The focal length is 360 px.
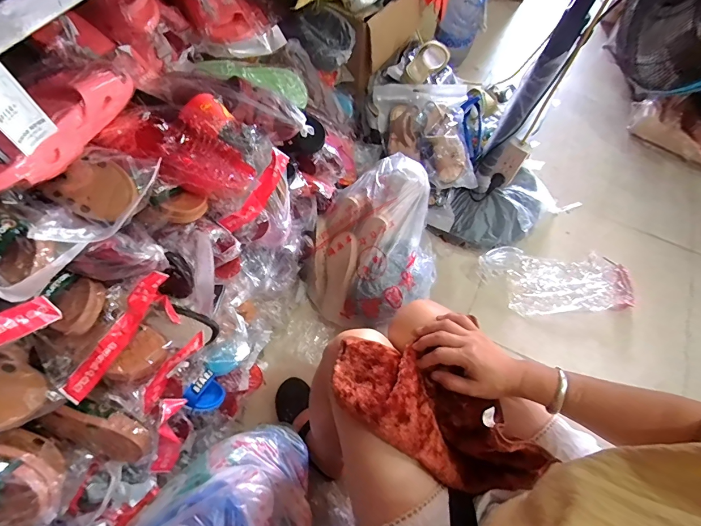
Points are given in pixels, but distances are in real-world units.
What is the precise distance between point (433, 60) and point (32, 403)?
121.9 centimetres

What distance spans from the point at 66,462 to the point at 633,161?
1885 millimetres

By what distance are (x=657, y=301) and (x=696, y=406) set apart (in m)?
0.90

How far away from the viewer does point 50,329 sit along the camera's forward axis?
47.8 centimetres

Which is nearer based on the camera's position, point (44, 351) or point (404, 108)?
point (44, 351)

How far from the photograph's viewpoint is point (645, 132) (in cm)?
141.4

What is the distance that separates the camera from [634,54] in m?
0.82

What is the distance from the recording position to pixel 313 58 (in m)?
0.93

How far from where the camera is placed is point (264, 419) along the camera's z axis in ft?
2.98

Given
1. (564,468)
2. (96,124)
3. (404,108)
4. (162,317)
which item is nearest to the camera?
(564,468)

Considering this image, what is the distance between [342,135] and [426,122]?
25.6cm

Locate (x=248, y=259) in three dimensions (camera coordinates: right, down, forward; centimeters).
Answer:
(-22.0, -0.7, 77.2)

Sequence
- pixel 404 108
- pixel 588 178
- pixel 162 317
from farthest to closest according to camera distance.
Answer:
pixel 588 178
pixel 404 108
pixel 162 317

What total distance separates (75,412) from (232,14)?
2.749 ft

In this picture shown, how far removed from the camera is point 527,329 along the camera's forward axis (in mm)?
1029

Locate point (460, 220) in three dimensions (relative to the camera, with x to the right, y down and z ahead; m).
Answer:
(0.338, -0.132, 1.096)

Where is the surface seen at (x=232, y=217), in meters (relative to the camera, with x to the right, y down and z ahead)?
(-0.218, -0.083, 0.659)

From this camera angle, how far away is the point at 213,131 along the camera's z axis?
0.60m

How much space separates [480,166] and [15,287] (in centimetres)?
106.7

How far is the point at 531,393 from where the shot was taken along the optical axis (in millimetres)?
455

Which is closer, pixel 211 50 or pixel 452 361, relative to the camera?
pixel 452 361

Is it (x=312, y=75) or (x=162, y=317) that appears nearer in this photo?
(x=162, y=317)

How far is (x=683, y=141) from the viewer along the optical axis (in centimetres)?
136.8
